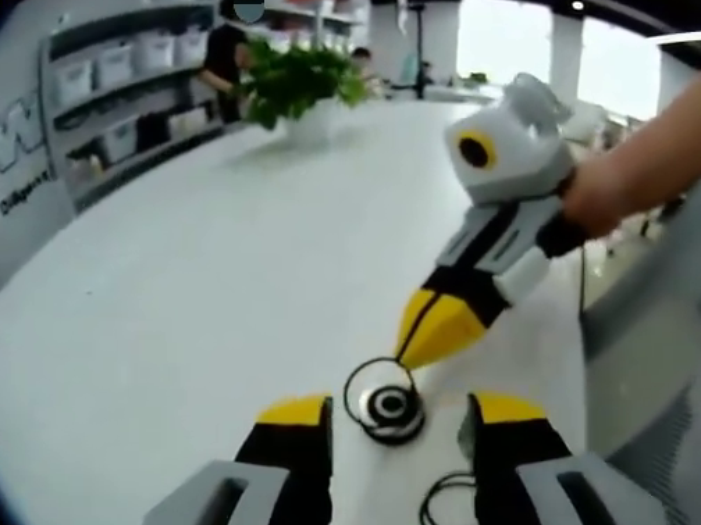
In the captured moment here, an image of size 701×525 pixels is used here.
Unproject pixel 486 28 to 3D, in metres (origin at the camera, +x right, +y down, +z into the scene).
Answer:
(1.981, -3.768, 3.230)

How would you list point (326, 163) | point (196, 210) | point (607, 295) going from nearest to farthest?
point (607, 295) → point (196, 210) → point (326, 163)

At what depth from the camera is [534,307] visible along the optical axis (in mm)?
239

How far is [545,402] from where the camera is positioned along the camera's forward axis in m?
0.165

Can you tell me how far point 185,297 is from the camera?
0.301 m

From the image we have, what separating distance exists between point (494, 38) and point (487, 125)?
202.07 inches

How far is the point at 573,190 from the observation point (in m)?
0.146

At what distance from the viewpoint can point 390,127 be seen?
893 mm

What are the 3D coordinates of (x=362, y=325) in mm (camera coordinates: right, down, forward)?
(10, 55, 252)

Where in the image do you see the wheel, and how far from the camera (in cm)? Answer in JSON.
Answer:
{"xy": [392, 407], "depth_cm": 16.8}

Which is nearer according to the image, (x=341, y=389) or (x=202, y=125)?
(x=341, y=389)

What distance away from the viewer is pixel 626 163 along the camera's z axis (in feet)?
0.443

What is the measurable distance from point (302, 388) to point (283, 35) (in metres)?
3.374

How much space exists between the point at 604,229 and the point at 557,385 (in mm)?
126

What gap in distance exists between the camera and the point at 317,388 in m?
0.206

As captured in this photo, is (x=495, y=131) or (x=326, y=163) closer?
(x=495, y=131)

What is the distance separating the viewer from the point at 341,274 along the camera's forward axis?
12.16 inches

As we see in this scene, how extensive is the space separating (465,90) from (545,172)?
3623 mm
